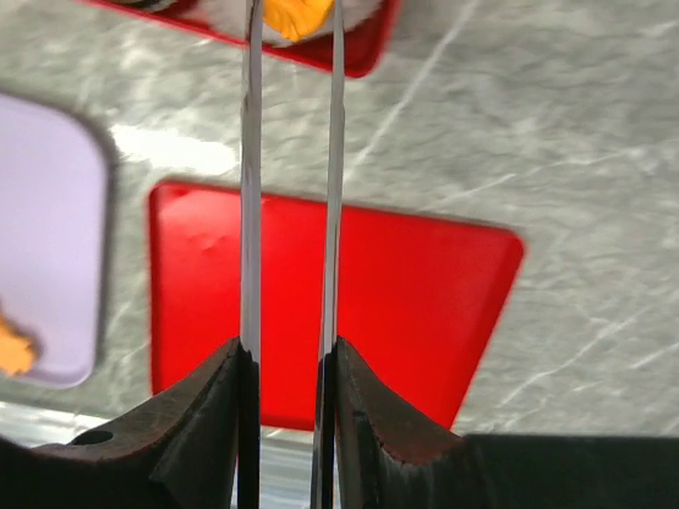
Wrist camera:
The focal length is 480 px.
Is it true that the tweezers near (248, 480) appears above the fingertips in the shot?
no

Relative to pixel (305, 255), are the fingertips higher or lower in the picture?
lower

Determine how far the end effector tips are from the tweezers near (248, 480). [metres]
0.040 metres

